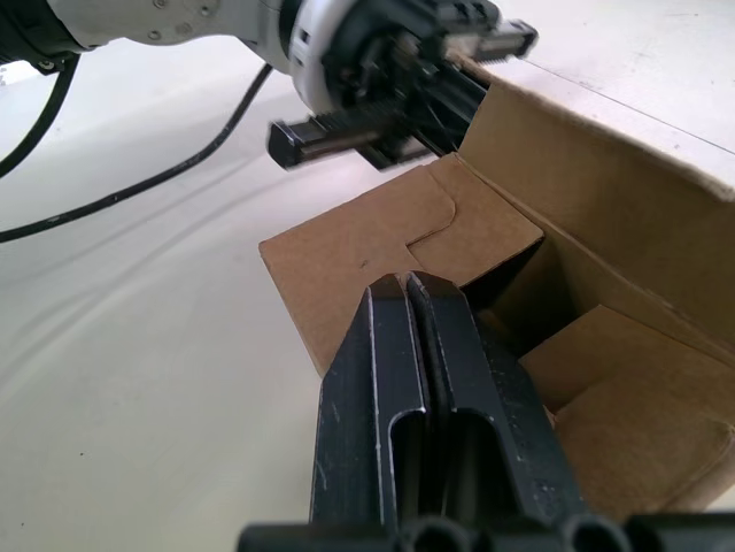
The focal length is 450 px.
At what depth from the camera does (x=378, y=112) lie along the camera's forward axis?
0.155m

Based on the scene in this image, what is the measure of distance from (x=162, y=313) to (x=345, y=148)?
119 mm

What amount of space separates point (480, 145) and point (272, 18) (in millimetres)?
108

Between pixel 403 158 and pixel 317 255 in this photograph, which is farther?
pixel 403 158

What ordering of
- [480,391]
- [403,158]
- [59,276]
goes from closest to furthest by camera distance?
1. [480,391]
2. [403,158]
3. [59,276]

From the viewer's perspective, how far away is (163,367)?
0.613ft

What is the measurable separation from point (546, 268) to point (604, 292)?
0.061 feet

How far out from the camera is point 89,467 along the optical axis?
0.526ft

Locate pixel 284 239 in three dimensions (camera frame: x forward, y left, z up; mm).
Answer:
(124, 23, 9)

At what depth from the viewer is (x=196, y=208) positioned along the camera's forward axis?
258 mm

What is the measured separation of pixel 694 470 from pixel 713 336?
0.082ft

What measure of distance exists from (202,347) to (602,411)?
0.157m

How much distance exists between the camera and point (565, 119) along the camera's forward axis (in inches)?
3.78

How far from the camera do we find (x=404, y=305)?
0.252 ft

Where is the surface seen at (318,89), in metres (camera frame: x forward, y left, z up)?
(0.164, 0.017, 0.068)

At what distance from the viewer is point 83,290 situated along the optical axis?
22.5 centimetres

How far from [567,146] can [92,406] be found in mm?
191

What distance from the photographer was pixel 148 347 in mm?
195

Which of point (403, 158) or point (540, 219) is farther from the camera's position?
point (403, 158)

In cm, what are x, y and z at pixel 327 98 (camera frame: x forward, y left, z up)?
(16.7, 1.4, 6.6)

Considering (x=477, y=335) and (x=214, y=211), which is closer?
(x=477, y=335)

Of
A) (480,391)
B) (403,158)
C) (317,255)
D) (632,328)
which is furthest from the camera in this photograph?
(403,158)

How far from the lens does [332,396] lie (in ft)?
0.214
